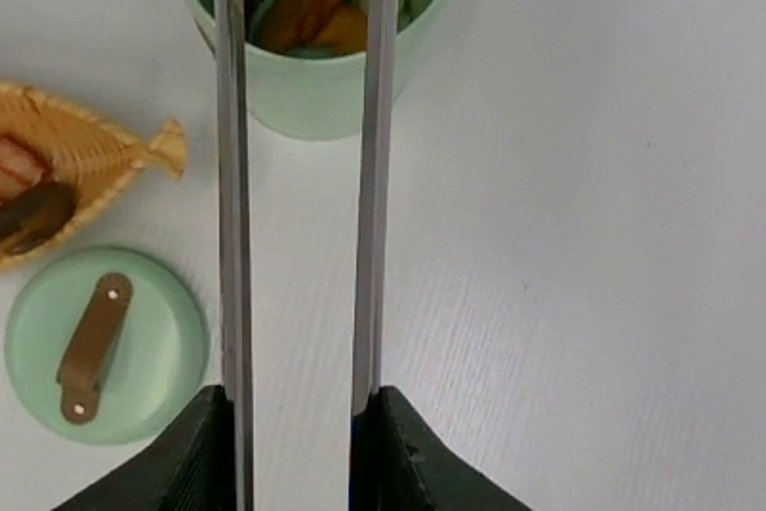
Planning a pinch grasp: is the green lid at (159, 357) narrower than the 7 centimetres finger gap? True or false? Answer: false
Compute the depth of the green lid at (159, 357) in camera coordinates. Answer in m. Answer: 0.394 metres
